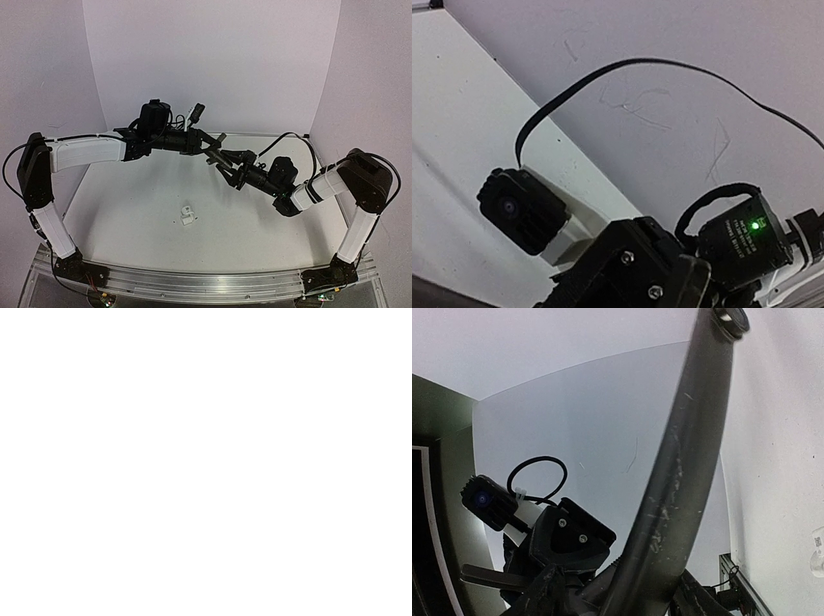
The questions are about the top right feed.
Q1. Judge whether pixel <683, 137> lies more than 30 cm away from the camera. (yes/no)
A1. yes

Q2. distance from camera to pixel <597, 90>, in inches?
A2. About 25.3 in.

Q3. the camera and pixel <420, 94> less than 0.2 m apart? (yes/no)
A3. no

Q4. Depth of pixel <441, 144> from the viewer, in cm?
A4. Maybe 43.2 cm.

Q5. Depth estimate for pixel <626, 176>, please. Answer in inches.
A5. It's 26.9 in away.

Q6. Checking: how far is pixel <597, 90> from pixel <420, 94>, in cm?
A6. I'd say 31.3 cm.

